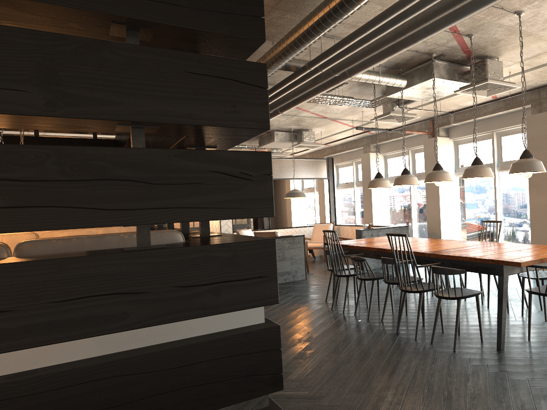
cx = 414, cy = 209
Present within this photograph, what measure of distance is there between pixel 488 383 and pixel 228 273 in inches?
85.2

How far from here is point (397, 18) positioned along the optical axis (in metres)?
3.42

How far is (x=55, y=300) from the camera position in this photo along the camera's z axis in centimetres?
151

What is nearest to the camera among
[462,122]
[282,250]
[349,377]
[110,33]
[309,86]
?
[110,33]

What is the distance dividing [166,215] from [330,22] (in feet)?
7.83

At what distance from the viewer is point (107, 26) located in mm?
1717

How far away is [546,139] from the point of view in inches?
282

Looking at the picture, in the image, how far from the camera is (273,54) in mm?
4391

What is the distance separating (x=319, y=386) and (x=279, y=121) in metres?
6.89

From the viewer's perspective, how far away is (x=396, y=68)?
5836 millimetres

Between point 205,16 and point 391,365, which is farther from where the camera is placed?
point 391,365

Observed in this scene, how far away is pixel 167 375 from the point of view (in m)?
1.71

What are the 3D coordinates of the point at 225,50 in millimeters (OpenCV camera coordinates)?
(-873, -729, 2043)

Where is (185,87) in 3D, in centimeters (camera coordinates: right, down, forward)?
(-91, -48, 176)

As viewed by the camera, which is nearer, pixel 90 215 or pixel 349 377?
pixel 90 215

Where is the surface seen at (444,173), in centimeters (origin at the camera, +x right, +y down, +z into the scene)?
(36, -43, 524)

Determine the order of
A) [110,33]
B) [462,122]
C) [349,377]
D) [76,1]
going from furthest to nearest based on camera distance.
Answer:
[462,122]
[349,377]
[110,33]
[76,1]

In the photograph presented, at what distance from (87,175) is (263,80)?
0.77 metres

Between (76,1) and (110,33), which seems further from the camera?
(110,33)

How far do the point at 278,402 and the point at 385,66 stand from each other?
13.8 ft

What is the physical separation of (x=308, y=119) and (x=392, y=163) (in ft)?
10.5

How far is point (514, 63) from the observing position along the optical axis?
5.88 metres

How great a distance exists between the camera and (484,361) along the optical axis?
363 centimetres
